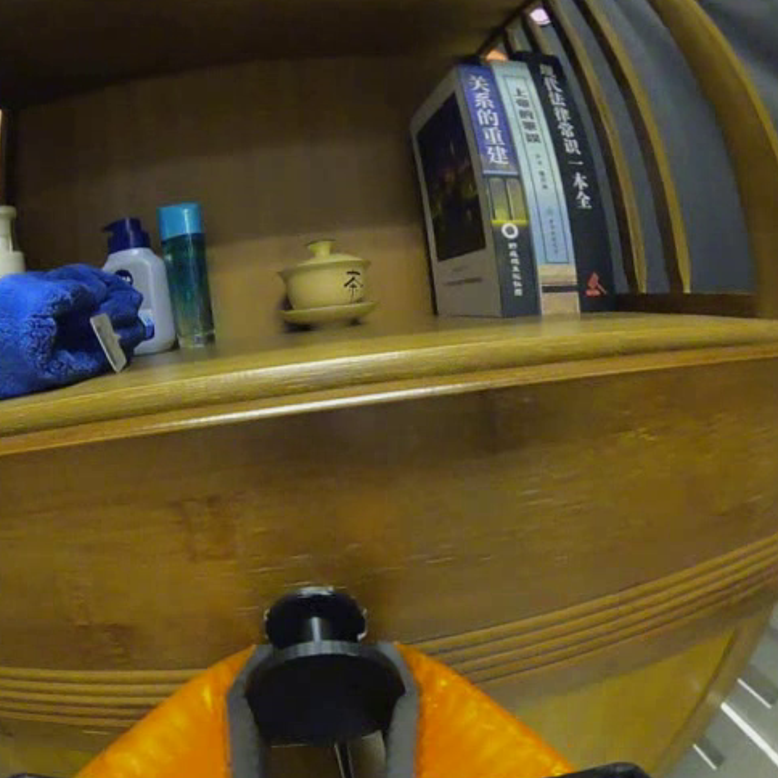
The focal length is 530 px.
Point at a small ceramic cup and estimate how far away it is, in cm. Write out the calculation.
Pixel: (328, 278)
Endpoints: (282, 278), (367, 268)
Apparent size = sqrt((367 - 282)^2 + (278 - 268)^2) = 86 px
True size ≈ 6.8 cm
Depth = focal length * true size / apparent size = 530 * 6.8 / 86 = 41.9 cm
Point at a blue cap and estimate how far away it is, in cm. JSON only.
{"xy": [177, 214], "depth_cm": 36.9}
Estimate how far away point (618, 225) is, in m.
0.30
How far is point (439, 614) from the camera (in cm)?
16.7
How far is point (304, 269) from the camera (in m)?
0.39
